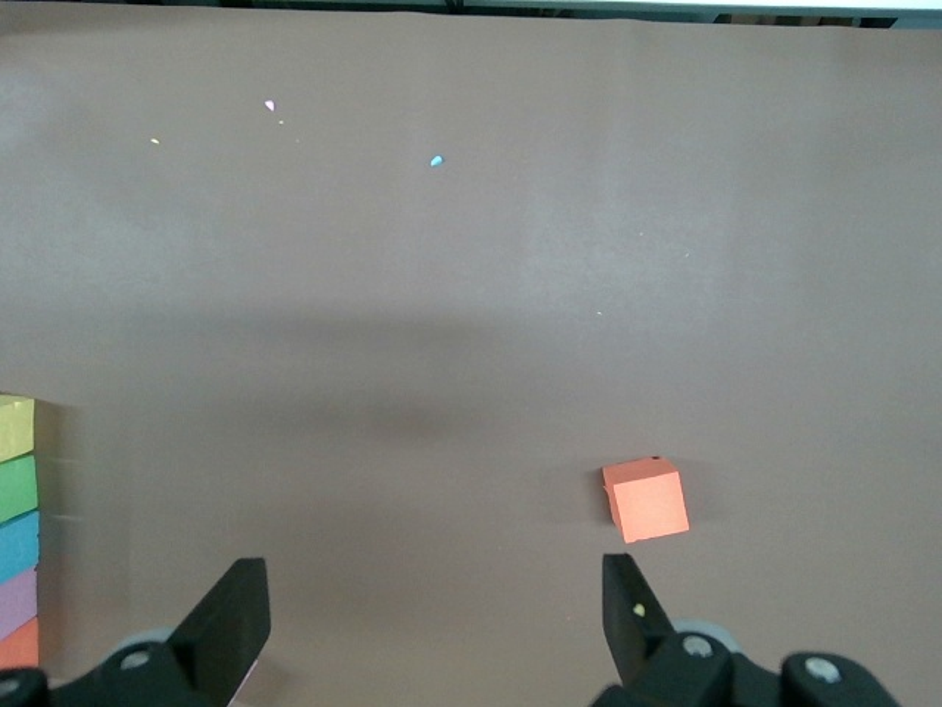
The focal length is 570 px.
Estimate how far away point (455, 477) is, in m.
0.599
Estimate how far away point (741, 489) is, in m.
0.583
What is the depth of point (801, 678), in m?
0.094
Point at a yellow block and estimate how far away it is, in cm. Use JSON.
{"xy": [15, 408], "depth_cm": 59.5}
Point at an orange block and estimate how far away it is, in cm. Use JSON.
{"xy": [642, 486], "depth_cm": 52.9}
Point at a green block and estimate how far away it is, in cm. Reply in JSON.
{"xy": [18, 472], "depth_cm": 60.2}
